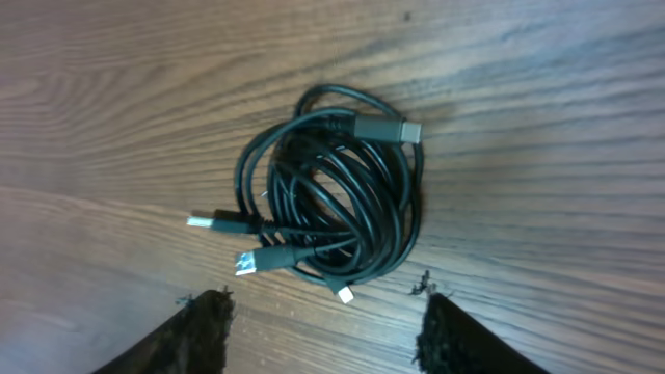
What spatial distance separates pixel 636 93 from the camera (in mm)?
146

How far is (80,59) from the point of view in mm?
306

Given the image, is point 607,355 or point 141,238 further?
point 141,238

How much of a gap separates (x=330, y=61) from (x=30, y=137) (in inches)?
14.61

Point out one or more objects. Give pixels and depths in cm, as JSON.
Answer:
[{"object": "grey-tipped plug", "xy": [410, 132], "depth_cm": 16.3}]

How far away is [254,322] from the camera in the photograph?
271mm

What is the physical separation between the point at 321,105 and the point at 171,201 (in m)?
0.165

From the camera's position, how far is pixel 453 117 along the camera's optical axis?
0.179 m

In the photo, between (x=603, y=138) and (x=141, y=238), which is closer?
(x=603, y=138)

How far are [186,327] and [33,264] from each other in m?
0.495

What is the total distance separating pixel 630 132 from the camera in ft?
0.489

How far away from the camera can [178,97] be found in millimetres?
263

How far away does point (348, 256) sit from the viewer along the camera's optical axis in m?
0.198

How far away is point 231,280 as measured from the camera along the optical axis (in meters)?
0.274

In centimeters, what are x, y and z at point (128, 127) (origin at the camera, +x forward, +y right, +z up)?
(29.4, -17.6, 5.1)

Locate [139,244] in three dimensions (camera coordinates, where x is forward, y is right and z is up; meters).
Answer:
(0.318, -0.180, -0.055)

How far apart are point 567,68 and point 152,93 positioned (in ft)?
0.926

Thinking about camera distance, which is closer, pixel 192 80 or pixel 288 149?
pixel 288 149
